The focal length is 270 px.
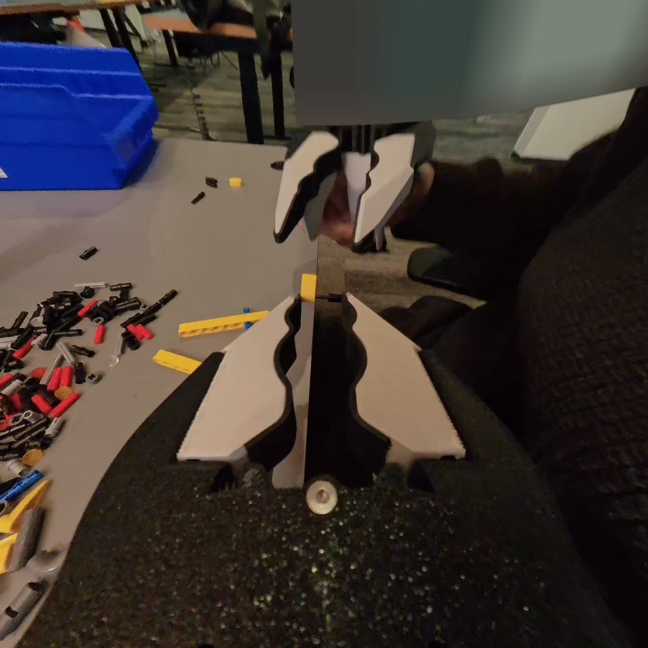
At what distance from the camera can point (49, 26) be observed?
5.923 ft

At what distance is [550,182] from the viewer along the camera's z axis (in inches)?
10.05

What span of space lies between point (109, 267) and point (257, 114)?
5.008ft

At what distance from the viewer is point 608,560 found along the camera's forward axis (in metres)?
0.094

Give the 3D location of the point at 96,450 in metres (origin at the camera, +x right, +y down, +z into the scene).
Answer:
(-0.134, 0.074, 0.160)

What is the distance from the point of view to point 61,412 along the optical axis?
0.557 feet

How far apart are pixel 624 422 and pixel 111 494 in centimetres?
15.6

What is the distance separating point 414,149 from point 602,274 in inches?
4.74

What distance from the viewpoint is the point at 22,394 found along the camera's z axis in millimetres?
173

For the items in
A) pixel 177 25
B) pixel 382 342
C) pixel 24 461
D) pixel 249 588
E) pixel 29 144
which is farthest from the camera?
pixel 177 25

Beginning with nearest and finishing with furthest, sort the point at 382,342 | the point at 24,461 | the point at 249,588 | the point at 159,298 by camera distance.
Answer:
the point at 249,588, the point at 382,342, the point at 24,461, the point at 159,298

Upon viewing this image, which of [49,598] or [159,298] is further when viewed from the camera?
[159,298]

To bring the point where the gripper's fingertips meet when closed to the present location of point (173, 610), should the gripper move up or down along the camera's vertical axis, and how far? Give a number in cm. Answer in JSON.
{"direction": "down", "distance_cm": 5.6}

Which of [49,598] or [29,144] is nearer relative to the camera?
[49,598]

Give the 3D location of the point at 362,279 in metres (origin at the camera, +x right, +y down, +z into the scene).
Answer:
(0.191, -0.218, 1.333)

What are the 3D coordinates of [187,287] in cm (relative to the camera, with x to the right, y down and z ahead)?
(-12.3, -3.3, 24.5)

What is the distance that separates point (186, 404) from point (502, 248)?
1.053 ft

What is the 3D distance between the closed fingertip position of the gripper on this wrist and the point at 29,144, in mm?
385

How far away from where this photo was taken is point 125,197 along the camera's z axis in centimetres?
33.3

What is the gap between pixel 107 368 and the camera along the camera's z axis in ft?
0.630

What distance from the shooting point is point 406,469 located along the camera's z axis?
0.064 meters

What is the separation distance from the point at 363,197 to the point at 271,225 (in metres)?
0.194

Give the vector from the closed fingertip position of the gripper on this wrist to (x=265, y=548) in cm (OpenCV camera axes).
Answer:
(-1.0, 5.2, -10.7)

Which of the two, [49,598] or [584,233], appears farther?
[584,233]

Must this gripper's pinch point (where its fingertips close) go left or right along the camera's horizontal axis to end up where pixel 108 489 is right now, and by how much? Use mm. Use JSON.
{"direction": "left", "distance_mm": 45}

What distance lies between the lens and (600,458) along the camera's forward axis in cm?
10.0

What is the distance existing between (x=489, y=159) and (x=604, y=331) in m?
0.231
